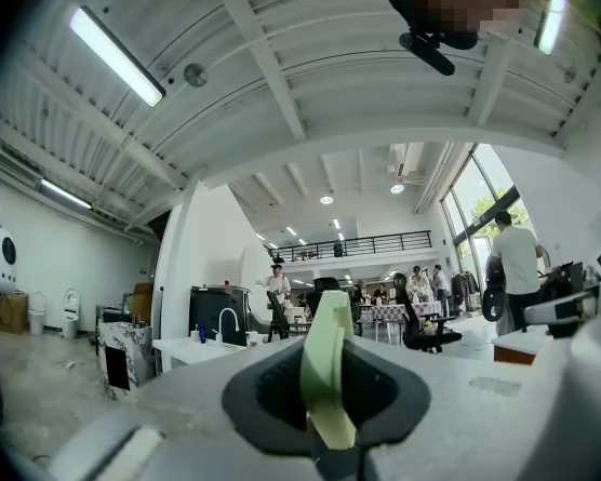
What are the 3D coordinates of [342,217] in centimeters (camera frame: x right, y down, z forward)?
(178.2, -99.4, 684.1)

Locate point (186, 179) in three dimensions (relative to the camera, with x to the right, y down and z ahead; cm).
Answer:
(-170.9, -92.0, 215.1)

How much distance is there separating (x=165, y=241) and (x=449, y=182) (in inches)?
293.94

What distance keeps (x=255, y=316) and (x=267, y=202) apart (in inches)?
271.30

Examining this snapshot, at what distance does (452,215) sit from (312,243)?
5557 mm

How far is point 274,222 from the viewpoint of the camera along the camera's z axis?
786.4cm

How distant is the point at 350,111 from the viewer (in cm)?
134.3

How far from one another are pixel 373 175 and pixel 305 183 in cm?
290.6

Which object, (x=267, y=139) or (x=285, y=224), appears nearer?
(x=267, y=139)

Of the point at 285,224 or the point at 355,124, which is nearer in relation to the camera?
the point at 355,124

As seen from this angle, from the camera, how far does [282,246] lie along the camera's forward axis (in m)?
7.517

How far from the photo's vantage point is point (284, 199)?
7.950 m

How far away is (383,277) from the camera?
6.415 metres

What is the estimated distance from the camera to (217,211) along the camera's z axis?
3247 mm

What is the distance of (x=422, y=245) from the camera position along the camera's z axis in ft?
18.245

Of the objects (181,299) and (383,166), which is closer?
(181,299)

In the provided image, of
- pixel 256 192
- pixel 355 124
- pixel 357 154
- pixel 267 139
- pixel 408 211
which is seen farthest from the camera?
pixel 256 192

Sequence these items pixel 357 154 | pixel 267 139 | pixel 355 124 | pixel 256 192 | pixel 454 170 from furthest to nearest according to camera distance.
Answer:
pixel 256 192 → pixel 357 154 → pixel 454 170 → pixel 267 139 → pixel 355 124

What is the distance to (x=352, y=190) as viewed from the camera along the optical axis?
699.0cm

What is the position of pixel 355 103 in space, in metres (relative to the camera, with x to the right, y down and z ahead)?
(0.485, -1.319, 1.254)

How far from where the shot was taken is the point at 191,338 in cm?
124.4

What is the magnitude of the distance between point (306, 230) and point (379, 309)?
5109 millimetres

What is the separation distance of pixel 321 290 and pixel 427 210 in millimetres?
6744
